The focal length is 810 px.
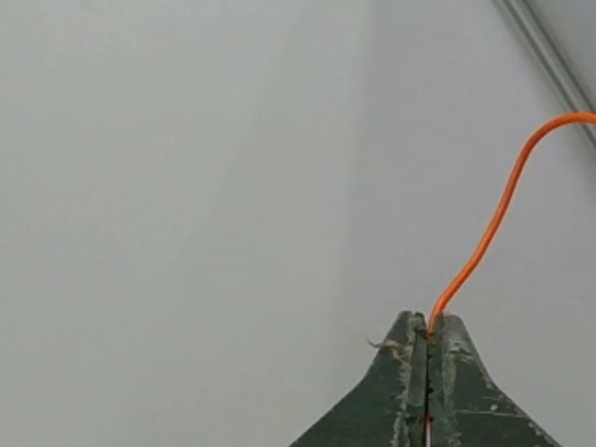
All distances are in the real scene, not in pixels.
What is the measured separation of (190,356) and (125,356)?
60mm

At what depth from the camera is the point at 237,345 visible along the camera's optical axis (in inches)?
31.63

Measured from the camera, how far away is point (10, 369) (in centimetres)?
71.7

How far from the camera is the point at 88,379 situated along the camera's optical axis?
74.2 cm

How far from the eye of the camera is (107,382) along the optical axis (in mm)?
747

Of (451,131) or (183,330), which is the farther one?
(451,131)

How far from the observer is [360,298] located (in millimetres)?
869

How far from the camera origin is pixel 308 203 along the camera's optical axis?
86.4cm

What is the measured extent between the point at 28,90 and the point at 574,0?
2.112 feet

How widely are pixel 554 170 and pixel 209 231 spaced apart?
47.7 centimetres

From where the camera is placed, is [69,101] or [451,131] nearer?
[69,101]

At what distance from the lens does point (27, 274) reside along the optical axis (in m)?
0.737

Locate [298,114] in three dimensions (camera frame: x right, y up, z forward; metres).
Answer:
(0.004, 0.117, 0.879)

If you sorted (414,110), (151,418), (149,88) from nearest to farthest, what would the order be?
(151,418), (149,88), (414,110)

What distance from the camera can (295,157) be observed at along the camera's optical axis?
0.868 m

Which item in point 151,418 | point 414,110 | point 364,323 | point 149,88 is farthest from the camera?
point 414,110

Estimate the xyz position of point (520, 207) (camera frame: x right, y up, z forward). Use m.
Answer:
(0.282, 0.020, 0.990)

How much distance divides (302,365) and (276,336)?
0.041m

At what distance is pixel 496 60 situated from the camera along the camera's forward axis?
1017mm

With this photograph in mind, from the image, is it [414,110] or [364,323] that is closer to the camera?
[364,323]

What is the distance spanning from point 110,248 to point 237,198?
0.440 ft

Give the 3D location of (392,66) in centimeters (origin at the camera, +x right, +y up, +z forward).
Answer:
(11.3, 18.5, 94.4)

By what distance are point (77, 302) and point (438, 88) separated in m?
0.484
